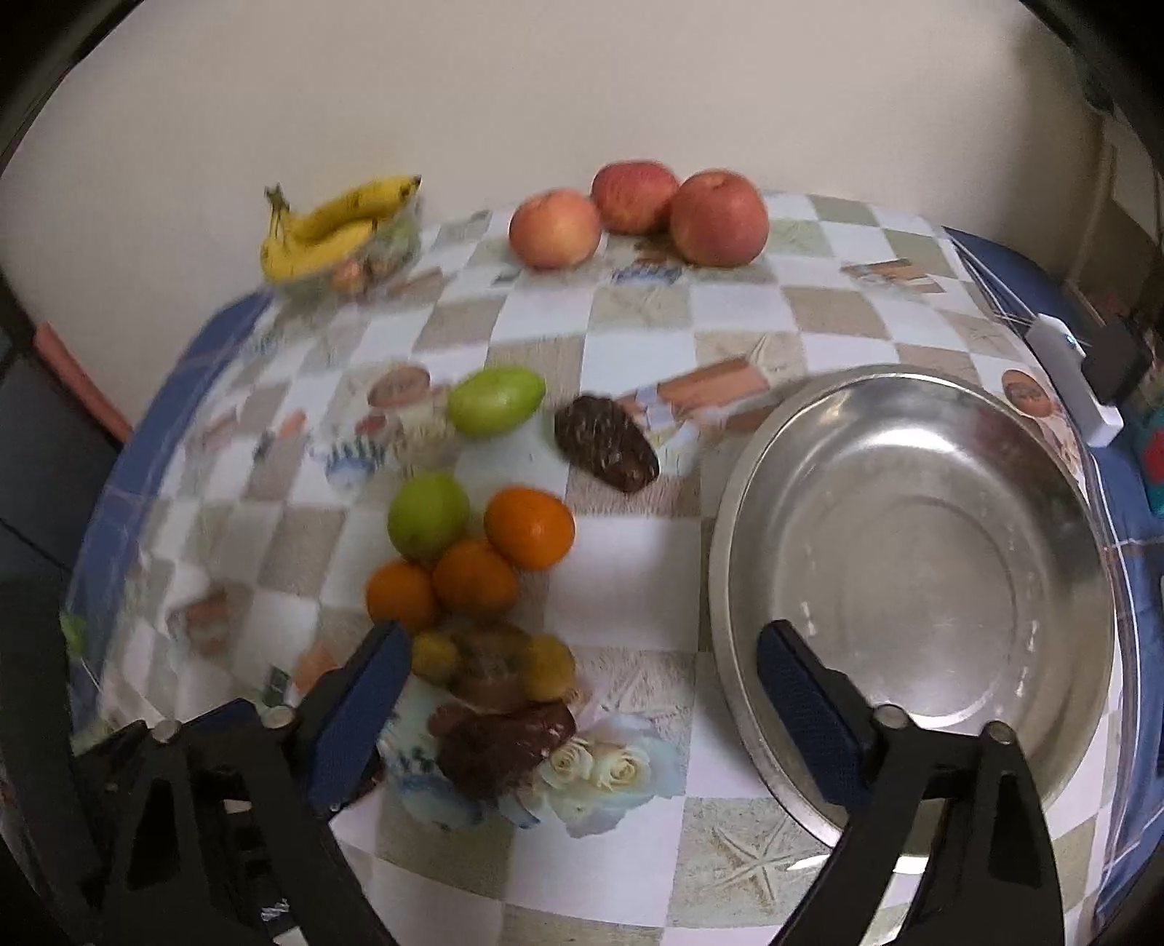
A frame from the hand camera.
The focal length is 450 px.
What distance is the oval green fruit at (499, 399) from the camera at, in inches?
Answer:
about 8.6in
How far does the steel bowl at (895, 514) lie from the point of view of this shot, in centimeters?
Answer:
about 17.9cm
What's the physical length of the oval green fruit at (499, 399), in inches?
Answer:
about 2.0in
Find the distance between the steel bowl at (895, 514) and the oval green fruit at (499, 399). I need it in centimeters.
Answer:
about 20.7cm
